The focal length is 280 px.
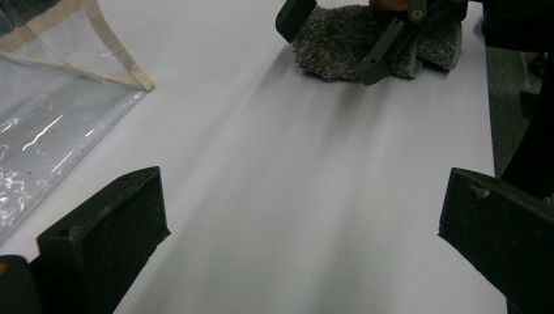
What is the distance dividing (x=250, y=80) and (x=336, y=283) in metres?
0.20

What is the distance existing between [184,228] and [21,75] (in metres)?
0.27

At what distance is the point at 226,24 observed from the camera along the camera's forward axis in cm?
34.7

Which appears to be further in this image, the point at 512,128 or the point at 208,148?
the point at 512,128

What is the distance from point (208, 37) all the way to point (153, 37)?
6.6 cm

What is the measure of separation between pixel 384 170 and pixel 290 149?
0.245 feet

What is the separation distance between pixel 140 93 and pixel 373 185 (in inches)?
9.01

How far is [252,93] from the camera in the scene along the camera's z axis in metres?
0.27

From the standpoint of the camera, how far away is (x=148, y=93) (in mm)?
276

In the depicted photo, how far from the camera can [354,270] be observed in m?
0.17

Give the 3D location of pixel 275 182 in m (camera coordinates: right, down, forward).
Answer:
(-0.002, 0.019, 0.214)

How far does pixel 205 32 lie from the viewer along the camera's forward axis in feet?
1.10

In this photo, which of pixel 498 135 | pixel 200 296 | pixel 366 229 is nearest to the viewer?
pixel 200 296

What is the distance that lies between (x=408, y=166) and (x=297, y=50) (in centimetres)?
15.3

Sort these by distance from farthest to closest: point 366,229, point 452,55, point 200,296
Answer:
point 452,55
point 366,229
point 200,296

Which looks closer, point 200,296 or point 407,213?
point 200,296

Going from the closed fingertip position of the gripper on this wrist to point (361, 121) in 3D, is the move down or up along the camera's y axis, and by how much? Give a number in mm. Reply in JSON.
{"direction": "up", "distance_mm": 39}

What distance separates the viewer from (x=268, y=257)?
7.16 inches

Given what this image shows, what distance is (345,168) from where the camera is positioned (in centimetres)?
22.0

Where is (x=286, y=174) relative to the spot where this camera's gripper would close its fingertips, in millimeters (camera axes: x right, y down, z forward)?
(-2, 6, 104)

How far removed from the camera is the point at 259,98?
267 mm

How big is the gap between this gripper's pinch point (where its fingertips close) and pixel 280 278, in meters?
0.09

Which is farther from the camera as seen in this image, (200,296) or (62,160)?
(62,160)

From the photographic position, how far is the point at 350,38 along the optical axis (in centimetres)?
27.7

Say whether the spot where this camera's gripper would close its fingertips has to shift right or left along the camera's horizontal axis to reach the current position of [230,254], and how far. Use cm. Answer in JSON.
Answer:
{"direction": "left", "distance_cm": 4.0}

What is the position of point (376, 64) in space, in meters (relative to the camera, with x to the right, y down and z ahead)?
(0.066, -0.061, 0.188)

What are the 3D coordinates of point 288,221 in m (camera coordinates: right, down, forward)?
(0.007, 0.044, 0.195)
